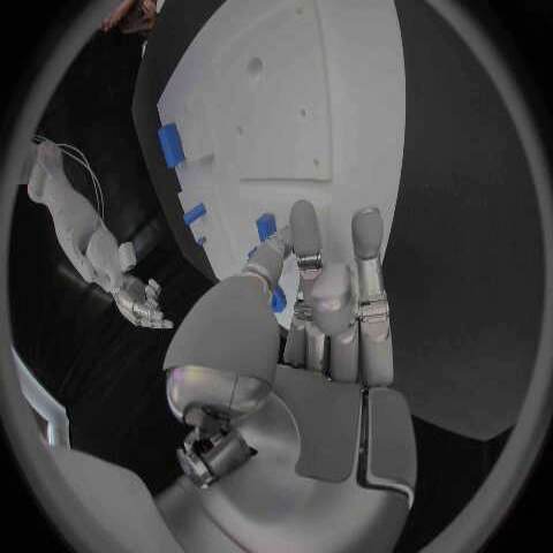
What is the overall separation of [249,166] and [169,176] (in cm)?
30.5

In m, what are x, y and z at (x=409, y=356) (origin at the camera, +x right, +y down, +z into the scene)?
(0.182, 0.090, 0.163)

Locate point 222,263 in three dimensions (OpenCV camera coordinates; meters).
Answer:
(-0.120, -0.023, 0.325)

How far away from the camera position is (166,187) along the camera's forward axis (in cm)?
34.6

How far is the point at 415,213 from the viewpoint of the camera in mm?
90

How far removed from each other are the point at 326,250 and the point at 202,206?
199 millimetres

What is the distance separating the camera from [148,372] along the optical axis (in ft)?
2.187

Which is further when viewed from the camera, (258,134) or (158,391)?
(158,391)

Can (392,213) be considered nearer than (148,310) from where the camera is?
Yes

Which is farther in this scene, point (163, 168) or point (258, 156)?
point (163, 168)

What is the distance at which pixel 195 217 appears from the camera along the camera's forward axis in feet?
0.728

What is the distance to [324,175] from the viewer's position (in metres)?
0.112

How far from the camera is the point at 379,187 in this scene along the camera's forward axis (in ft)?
0.319

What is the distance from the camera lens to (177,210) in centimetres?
36.9

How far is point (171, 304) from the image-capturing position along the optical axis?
0.944 meters

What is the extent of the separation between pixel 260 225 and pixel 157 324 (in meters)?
0.342

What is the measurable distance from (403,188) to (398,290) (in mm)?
85
